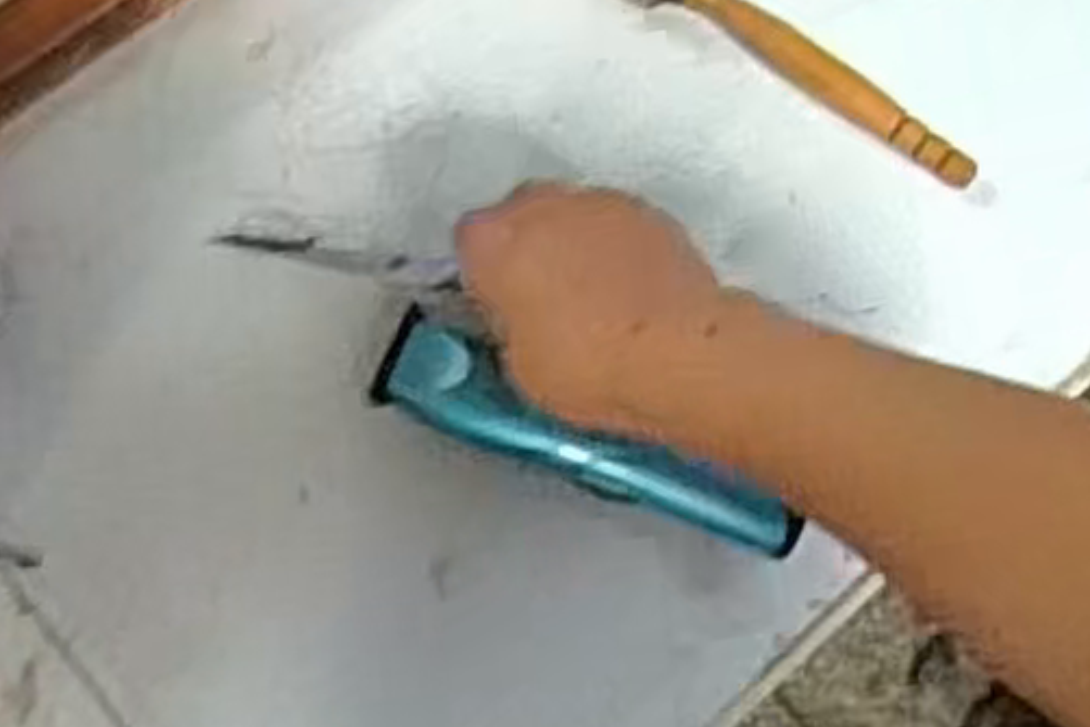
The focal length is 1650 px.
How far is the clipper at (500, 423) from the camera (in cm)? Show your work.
Edges: (386, 348), (792, 550)
Actual size ≈ 15.3 cm
Apparent size = sqrt((792 - 386)^2 + (550 - 348)^2) = 453 px
Distance from the camera = focal length * actual size / apparent size = 1650 * 15.3 / 453 = 55.7 cm
